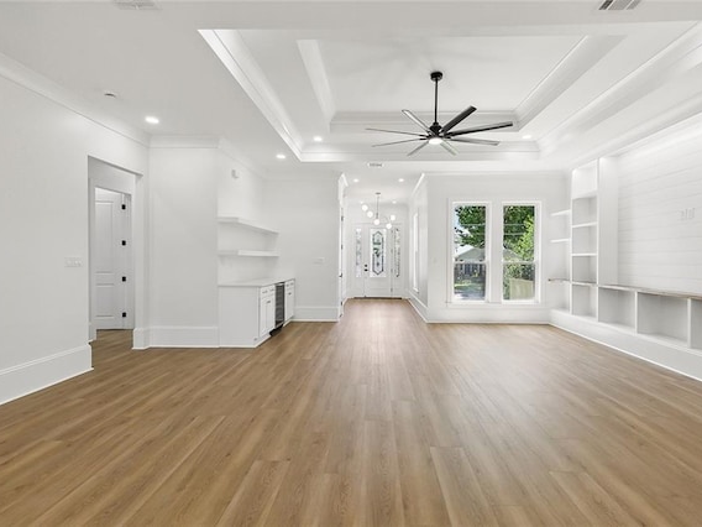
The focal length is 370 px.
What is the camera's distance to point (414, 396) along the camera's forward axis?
3329 millimetres

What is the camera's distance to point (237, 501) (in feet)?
6.25

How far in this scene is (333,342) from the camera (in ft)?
18.2

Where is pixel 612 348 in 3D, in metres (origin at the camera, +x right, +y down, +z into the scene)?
(3.76, 1.21, 5.16)

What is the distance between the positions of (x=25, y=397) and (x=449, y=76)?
17.6 feet

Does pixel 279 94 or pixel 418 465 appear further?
pixel 279 94

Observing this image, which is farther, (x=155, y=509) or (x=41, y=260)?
(x=41, y=260)

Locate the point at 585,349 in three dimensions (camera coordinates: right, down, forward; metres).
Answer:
(3.32, 1.22, 5.10)

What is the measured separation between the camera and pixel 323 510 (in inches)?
72.2

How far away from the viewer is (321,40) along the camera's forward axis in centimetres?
341

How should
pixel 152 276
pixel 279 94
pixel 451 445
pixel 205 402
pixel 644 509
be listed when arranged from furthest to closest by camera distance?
pixel 152 276, pixel 279 94, pixel 205 402, pixel 451 445, pixel 644 509

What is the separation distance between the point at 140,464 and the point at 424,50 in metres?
4.20

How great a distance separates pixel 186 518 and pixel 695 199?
235 inches

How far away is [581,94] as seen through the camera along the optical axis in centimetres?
422

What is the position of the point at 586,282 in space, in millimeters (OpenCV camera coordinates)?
(3959, 321, 6047)

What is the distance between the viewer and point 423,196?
26.1 ft

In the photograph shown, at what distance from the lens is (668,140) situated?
15.3 feet

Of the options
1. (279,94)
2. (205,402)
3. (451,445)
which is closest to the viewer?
(451,445)

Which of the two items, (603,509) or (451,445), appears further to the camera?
(451,445)

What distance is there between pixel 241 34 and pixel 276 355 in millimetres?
3568

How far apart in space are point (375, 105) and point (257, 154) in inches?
83.7

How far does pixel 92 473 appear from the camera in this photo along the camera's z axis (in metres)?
2.18

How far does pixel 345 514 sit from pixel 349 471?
1.17 ft
